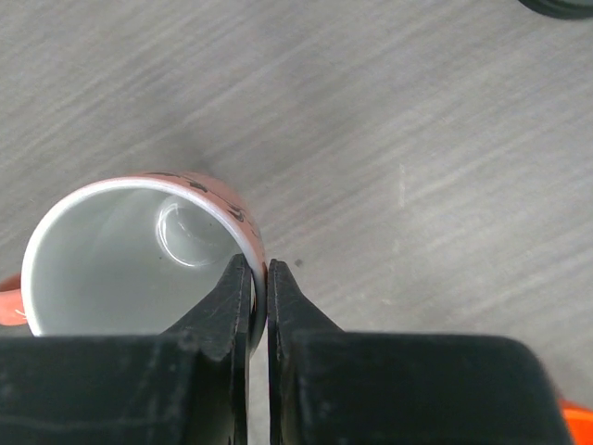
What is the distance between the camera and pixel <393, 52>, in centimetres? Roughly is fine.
Around 27 centimetres.
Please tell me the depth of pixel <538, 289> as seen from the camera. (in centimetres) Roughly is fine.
Somewhere near 28 centimetres.
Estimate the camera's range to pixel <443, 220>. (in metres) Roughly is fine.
It's roughly 0.28 metres from the lens.
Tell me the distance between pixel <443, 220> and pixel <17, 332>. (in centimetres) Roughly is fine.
I'd say 34 centimetres.
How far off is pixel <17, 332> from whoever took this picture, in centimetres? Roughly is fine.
30 centimetres, roughly.
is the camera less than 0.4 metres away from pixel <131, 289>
yes
